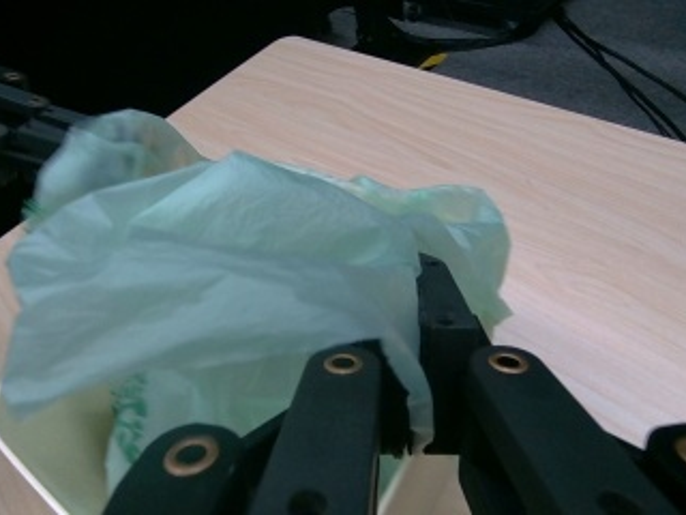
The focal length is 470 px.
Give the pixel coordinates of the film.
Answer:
(226, 280)

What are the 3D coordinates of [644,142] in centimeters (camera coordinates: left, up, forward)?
(-25.0, 9.5, 37.7)

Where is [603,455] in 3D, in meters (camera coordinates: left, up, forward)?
(-0.030, -0.023, 0.052)

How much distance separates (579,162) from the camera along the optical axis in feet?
1.24

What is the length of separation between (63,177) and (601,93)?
5.083 ft

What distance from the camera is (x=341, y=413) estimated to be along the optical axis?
63mm

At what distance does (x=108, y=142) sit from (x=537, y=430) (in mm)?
185

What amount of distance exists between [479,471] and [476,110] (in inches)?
16.82

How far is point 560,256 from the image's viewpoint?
1.080 feet

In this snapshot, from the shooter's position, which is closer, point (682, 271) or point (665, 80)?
point (682, 271)

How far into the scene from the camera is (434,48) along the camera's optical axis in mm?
1663

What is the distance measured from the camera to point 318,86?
0.53 meters

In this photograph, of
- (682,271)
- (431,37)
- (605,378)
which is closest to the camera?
(605,378)

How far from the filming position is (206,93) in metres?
0.57

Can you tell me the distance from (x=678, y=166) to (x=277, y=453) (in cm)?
41.5

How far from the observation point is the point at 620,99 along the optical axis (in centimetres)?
133.7

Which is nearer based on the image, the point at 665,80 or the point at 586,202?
the point at 586,202

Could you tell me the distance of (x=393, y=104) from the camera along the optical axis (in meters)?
0.48
